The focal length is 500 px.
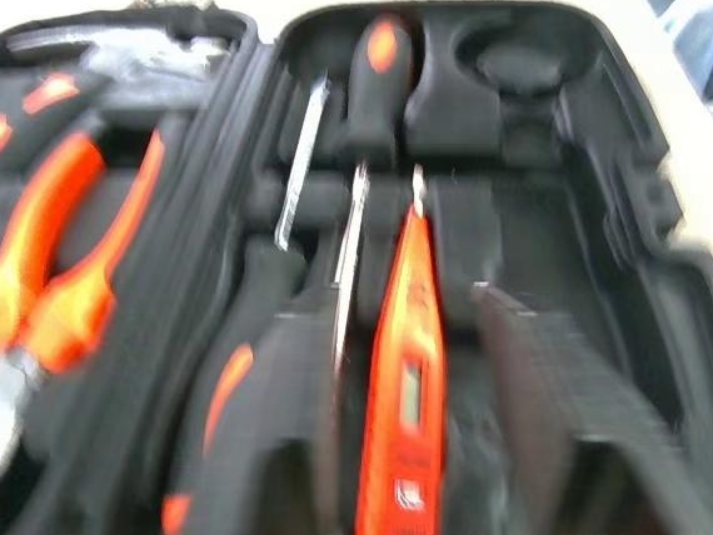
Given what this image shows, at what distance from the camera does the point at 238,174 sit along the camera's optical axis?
6.66 inches

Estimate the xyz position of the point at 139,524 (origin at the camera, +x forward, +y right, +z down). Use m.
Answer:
(0.108, -0.048, 0.057)

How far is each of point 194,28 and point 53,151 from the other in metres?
0.093

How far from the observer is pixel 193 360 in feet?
0.425

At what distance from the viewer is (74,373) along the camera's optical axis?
127 millimetres

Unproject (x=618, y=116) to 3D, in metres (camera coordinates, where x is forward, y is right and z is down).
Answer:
(0.170, 0.091, -0.052)

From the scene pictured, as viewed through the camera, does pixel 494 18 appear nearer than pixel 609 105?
No

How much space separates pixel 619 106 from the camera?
173 mm

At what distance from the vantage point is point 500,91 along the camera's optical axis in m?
0.196

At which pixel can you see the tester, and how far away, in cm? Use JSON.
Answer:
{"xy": [400, 386], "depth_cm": 11.3}

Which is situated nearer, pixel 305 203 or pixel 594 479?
pixel 594 479

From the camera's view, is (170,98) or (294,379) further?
(170,98)

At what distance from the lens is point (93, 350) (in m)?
0.130

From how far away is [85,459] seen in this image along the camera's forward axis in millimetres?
112

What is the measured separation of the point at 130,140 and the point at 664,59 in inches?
9.50

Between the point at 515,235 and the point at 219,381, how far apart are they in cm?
10.3

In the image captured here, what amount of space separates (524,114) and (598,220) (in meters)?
0.057

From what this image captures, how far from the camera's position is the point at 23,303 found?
0.143 meters
